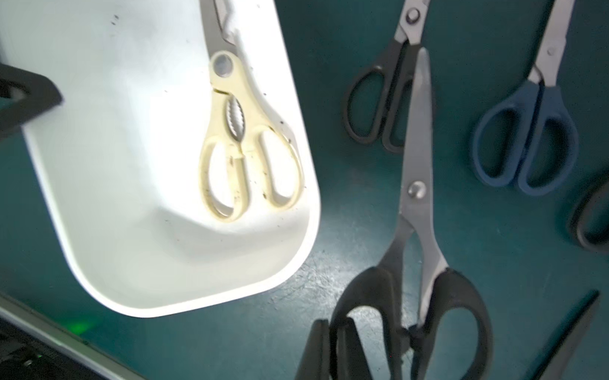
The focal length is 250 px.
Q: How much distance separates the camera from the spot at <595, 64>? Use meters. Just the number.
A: 0.165
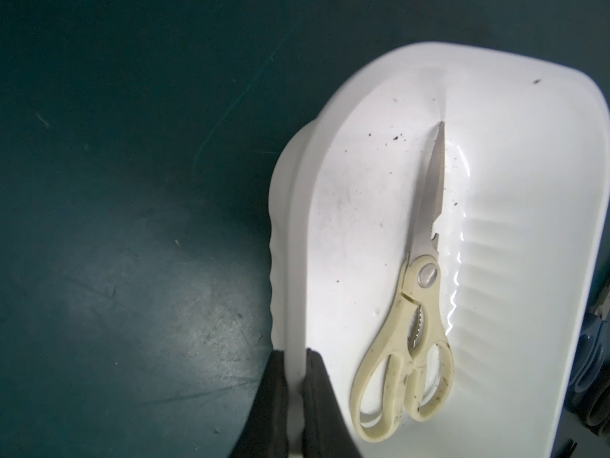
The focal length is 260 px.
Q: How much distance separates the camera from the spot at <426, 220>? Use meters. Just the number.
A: 0.163
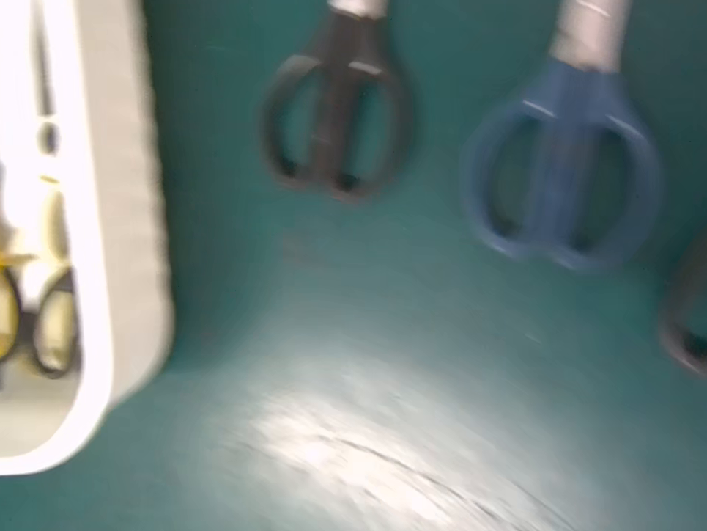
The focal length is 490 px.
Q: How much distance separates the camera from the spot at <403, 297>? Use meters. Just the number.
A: 0.212
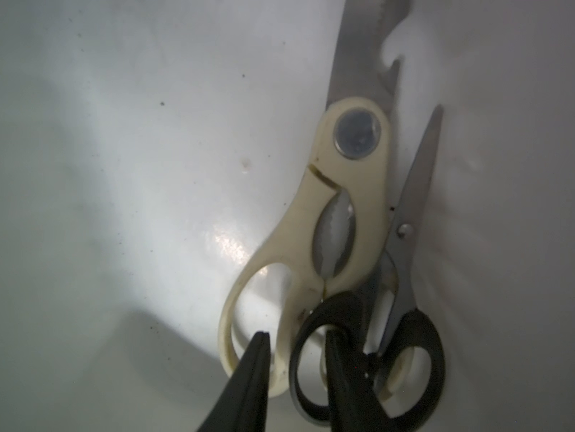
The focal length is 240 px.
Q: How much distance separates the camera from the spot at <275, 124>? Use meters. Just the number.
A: 0.097
